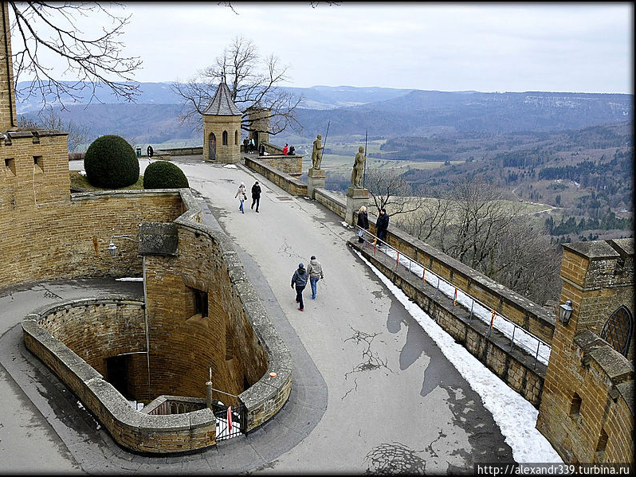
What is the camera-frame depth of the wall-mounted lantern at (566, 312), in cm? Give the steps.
Edge pixels: (567, 299), (565, 325)
Real span parallel to the image plane: about 37.9 cm
Apparent span = sqrt((567 - 565)^2 + (325 - 299)^2) = 26 px
Focal length: about 540 px
Depth = focal length * real span / apparent span = 540 * 37.9 / 26 = 787.2 cm
